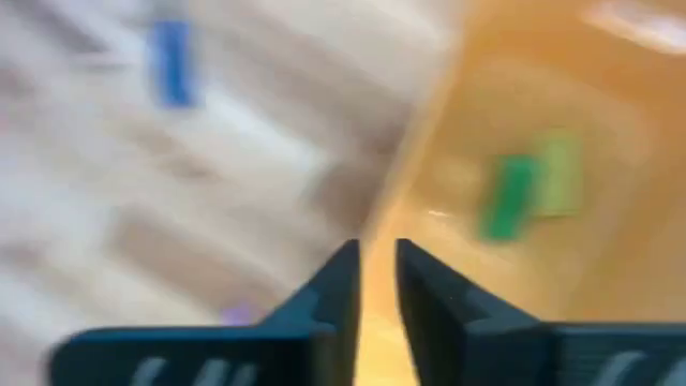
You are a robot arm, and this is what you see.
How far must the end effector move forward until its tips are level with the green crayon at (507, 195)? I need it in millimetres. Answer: 96
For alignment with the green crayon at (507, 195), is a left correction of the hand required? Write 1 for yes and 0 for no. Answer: 0
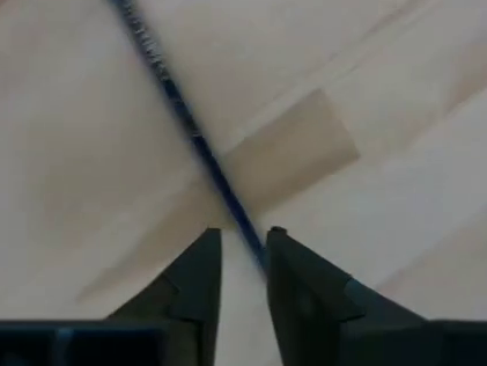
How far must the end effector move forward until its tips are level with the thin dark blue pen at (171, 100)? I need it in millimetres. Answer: 31
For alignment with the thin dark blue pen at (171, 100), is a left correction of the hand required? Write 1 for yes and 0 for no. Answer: 1
